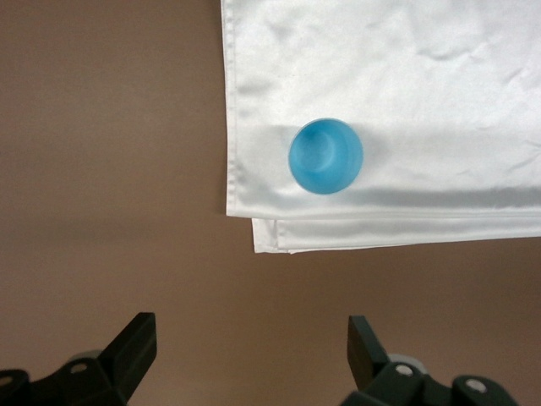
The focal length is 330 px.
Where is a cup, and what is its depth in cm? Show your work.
Position in the image: (325, 156)
Endpoints: (300, 131), (351, 182)
Size in pixels = sqrt((351 - 300)^2 + (182 - 131)^2) = 72 px
True size: about 8.6 cm
Distance = focal length * true size / size in pixels = 330 * 8.6 / 72 = 39.4 cm
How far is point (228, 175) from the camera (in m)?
0.403
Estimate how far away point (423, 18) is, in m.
0.374
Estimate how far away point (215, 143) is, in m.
0.403
